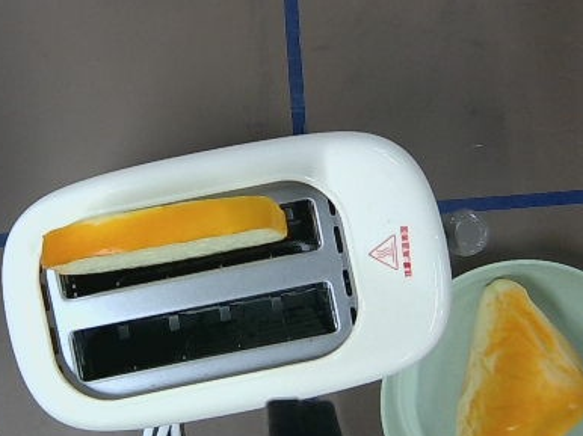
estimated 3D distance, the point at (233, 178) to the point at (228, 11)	196 mm
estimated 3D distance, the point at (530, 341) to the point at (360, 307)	191 mm
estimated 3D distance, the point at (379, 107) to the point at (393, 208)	176 mm
